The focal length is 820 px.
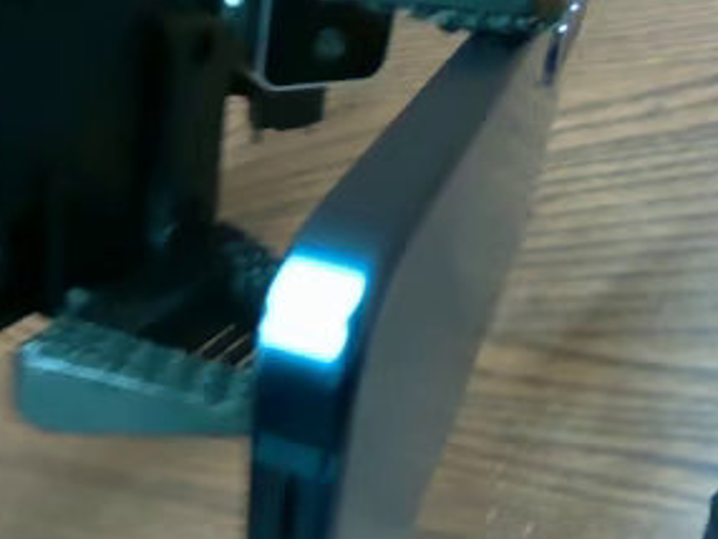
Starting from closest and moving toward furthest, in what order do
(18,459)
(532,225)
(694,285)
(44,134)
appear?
1. (44,134)
2. (694,285)
3. (532,225)
4. (18,459)

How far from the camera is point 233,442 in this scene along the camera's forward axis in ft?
1.091

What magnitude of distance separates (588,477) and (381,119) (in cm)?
19.3

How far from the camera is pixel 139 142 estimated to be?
172mm

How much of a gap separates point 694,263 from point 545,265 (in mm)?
52

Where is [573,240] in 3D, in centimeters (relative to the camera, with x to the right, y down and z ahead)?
(8.0, -1.1, 31.2)

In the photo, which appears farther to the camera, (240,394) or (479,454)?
(479,454)

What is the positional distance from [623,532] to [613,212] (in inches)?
4.60

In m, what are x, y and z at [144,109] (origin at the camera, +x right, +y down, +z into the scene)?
(-0.045, -0.034, 0.169)

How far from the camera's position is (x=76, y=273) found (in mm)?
171

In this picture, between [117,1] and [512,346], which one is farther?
[512,346]

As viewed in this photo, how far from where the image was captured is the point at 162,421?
15.1 centimetres

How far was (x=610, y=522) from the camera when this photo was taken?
259mm

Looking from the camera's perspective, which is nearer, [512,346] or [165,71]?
[165,71]

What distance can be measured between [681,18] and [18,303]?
29.0cm

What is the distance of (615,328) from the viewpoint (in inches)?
11.36

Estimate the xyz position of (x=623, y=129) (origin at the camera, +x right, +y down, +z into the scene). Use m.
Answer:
(0.104, -0.055, 0.327)

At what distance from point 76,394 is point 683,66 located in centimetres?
27.6

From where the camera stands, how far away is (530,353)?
0.297m

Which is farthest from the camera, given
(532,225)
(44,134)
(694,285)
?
(532,225)

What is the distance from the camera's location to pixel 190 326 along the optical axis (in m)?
0.176

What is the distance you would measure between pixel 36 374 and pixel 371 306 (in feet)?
0.359

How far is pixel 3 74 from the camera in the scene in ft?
0.422
